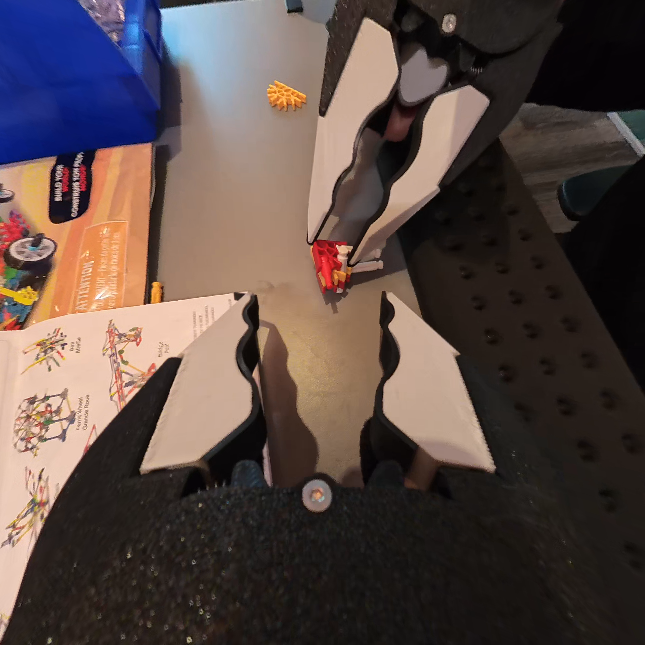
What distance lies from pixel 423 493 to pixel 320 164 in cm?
15.3

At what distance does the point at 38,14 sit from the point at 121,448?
0.256m

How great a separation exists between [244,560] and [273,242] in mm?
191

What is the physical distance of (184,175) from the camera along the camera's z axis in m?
0.229

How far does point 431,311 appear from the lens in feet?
0.570

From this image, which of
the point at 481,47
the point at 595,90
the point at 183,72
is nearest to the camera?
the point at 481,47

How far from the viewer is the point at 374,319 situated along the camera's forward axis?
183mm

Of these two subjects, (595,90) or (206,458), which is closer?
(206,458)

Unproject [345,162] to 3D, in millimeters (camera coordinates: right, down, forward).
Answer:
(12, -85, 144)

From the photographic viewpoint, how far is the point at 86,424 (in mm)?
146

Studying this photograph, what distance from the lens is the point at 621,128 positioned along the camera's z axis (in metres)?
1.299

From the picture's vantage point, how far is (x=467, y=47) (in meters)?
0.121

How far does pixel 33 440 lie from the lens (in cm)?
14.5

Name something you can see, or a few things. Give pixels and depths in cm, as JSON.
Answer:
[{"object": "flat yellow fan-shaped plastic connector", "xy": [286, 96], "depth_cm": 25.4}]

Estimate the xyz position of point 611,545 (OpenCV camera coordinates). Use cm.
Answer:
(13.1, 10.1, 12.2)

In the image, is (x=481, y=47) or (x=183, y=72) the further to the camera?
(x=183, y=72)

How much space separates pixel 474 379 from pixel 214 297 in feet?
0.516

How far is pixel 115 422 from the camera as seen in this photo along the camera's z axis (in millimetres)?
69
